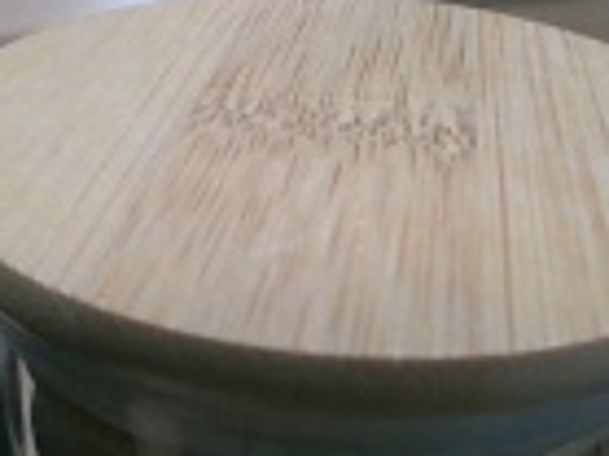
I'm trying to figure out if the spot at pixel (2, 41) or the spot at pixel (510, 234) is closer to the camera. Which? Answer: The spot at pixel (510, 234)
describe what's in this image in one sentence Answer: A blurry close-up of a round, light wood-grain top with a darker rim, sitting on what looks like a container.
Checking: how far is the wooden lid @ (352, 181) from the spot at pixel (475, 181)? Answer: ~0.9 cm
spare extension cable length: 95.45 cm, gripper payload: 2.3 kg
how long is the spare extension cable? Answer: The spare extension cable is 95.45 cm long.
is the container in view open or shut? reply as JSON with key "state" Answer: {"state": "shut"}
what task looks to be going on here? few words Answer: Unclear, maybe handling a lidded container
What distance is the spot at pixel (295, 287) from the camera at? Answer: ~5.9 cm
